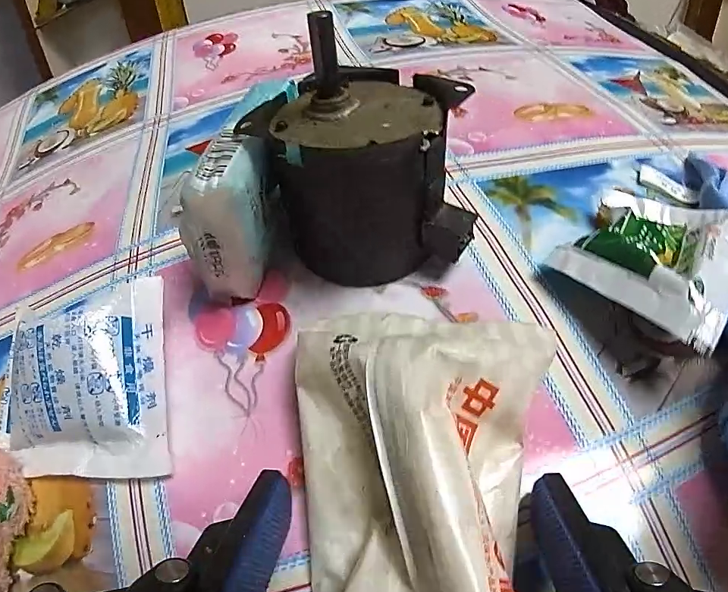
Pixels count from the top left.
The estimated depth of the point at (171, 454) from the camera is 13 centimetres.
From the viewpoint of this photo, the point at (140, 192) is 23 centimetres away.
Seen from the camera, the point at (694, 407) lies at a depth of 12 centimetres.
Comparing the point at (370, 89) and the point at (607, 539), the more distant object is the point at (370, 89).
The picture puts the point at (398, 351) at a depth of 11 centimetres.
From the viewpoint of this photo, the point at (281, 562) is 11 centimetres away.
